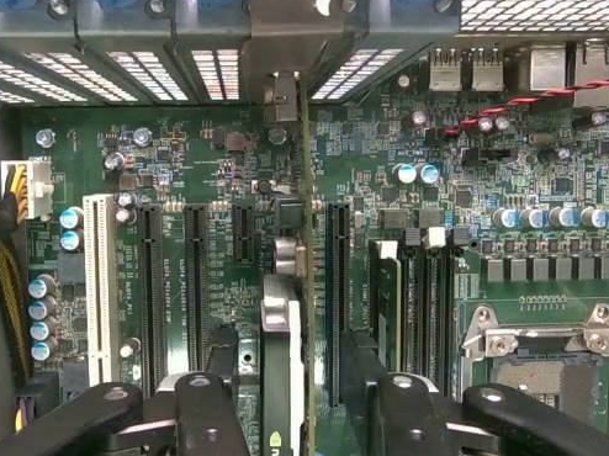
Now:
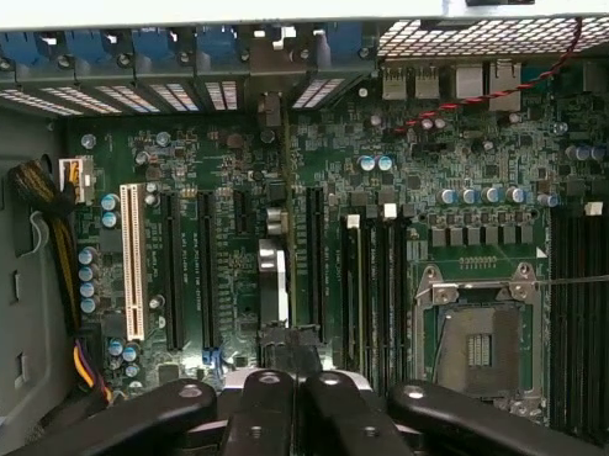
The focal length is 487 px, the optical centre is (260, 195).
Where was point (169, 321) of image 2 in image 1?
[146, 371]
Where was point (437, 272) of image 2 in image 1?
[490, 315]
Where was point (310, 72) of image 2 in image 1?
[354, 34]
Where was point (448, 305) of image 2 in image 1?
[504, 356]
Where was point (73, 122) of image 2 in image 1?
[27, 113]
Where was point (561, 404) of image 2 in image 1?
out of view
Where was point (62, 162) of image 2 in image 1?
[5, 164]
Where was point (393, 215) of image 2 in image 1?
[441, 242]
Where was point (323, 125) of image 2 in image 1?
[349, 122]
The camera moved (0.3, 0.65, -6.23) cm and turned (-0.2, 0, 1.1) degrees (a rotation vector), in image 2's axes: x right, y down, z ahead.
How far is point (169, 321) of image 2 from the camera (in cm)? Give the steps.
In image 1: (146, 371)
Lens distortion: small
Without the rotation = (146, 371) rotated by (0.2, 0, -1.1) degrees = (150, 371)
Shift in y = 371 - 321 = 50 px
Pixels from centre = 371 - 195 = 176 px
Depth = (focal length * move down - pixels from centre * move ahead) / shift = (487 * 0.65 - 176 * (-6.23)) / 50 = (316.55 - (-1096.48)) / 50 = 1413.03 / 50 = 28.3 cm
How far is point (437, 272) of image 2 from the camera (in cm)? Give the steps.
In image 1: (490, 315)
Lens distortion: small
Without the rotation = (490, 315) rotated by (0.2, 0, -1.1) degrees = (492, 309)
Shift in x = 492 - 437 = 55 px
Pixels from centre = 492 - 260 = 232 px
Depth = (focal length * move right - pixels from centre * move ahead) / shift = (487 * 0.3 - 232 * (-6.23)) / 55 = (146.1 - (-1445.36)) / 55 = 1591.46 / 55 = 28.9 cm
